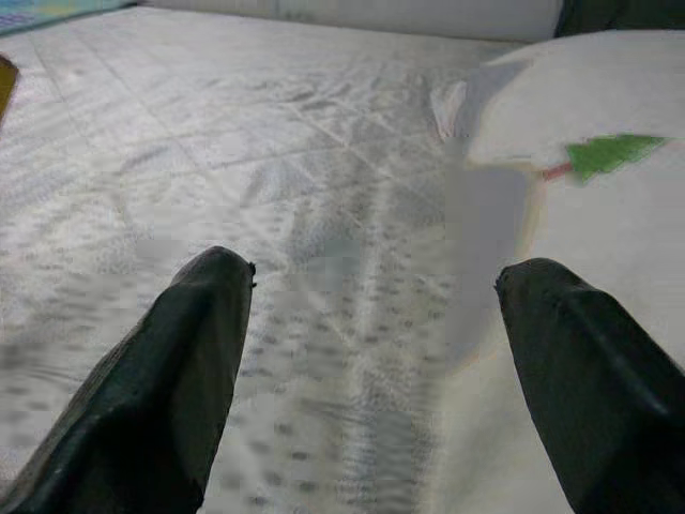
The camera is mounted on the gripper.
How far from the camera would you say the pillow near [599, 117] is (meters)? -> 0.275 m.
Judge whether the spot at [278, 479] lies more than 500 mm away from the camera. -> Nope.
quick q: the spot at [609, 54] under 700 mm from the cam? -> Yep.
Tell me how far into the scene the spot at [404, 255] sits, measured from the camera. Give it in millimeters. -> 404 mm.
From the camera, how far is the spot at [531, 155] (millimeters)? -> 285 mm.
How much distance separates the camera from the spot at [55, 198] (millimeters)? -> 431 mm.
